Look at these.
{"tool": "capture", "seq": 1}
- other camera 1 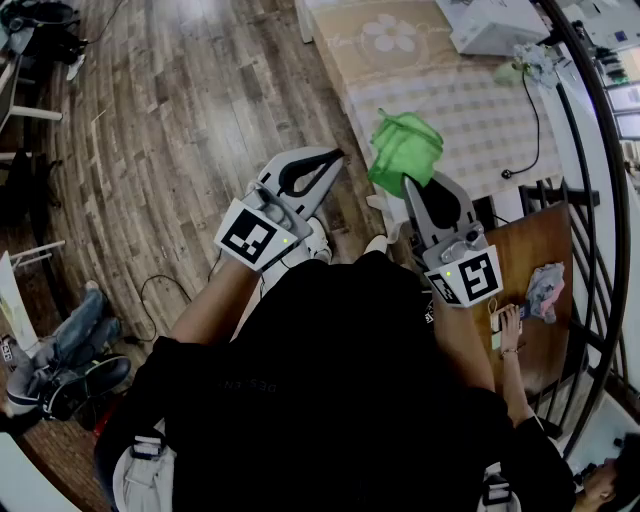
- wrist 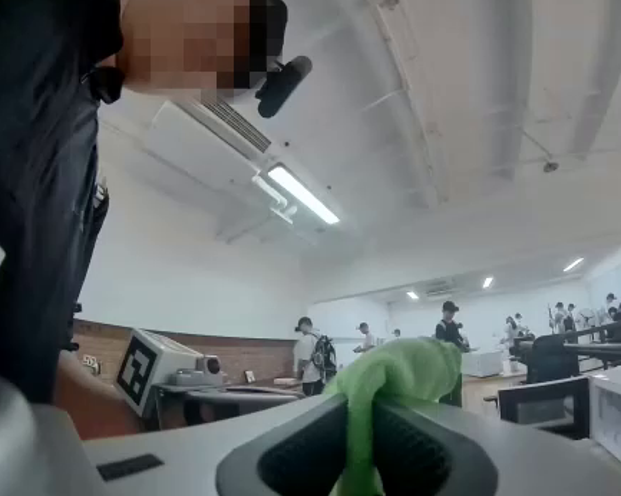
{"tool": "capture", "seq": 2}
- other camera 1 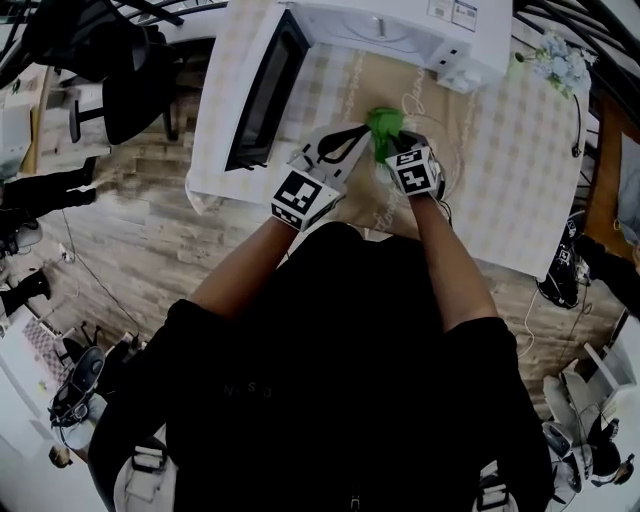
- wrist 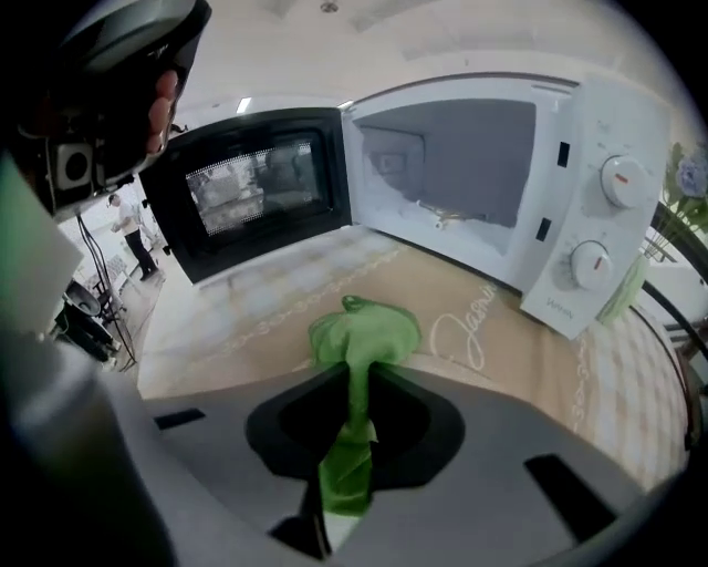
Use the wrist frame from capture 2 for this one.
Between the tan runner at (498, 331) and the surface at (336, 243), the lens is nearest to the tan runner at (498, 331).
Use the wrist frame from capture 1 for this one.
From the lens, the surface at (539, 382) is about 0.90 m away.
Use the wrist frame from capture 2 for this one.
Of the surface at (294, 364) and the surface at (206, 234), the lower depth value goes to the surface at (294, 364).
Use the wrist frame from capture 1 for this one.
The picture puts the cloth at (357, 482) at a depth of 0.07 m.
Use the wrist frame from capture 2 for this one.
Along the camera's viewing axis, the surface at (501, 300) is 0.18 m out.
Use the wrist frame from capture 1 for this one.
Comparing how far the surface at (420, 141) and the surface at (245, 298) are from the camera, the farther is the surface at (245, 298).
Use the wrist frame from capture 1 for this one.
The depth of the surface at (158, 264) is 2.43 m.
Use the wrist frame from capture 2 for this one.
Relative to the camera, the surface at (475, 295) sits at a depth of 0.19 m.
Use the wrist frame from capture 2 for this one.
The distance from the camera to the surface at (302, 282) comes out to 0.24 m.
